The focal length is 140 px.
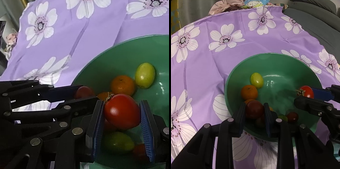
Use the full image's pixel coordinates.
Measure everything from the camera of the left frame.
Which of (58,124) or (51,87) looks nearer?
(58,124)

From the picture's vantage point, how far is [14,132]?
3.88 inches

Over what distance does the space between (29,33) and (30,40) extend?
46 millimetres

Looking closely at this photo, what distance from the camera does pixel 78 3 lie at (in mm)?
580

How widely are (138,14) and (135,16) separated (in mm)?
16

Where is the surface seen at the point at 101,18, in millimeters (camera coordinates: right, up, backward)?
(59, 266, -535)

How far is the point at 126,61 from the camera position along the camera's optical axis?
9.56 inches

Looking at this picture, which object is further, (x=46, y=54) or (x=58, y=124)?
(x=46, y=54)

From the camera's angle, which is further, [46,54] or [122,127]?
[46,54]

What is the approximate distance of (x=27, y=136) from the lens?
10.3 centimetres

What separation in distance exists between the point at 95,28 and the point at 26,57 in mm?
357

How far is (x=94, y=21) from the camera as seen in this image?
1.797 ft

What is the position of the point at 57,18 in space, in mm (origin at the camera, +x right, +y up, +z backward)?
(-151, 320, -655)

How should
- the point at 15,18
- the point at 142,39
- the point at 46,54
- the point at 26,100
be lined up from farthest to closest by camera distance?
the point at 15,18 > the point at 46,54 > the point at 142,39 > the point at 26,100

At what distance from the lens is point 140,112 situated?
0.105 meters

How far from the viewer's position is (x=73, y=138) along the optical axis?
0.077 m

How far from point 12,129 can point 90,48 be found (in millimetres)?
350

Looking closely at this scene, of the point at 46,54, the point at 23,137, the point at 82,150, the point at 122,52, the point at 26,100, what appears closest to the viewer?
the point at 82,150

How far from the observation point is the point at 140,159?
0.480 ft

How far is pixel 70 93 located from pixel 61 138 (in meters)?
0.111

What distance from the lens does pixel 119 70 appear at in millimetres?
249

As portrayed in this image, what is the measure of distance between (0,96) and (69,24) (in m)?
0.565

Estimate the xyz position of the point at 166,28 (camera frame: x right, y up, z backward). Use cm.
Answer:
(21.4, 14.9, -31.4)
